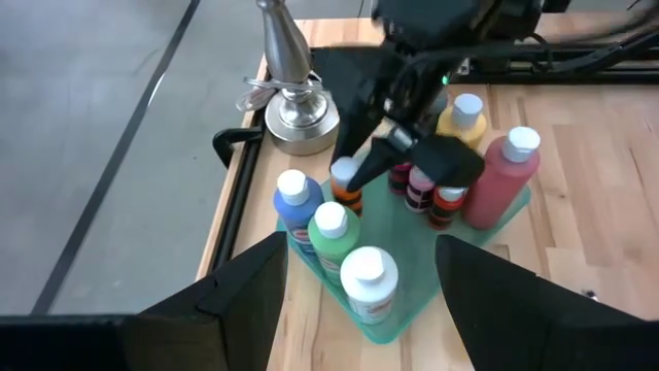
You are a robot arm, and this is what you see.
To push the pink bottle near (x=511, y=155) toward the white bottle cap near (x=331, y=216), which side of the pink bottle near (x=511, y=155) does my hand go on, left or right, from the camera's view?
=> right
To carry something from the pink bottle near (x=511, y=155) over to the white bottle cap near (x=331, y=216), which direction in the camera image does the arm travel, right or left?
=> left
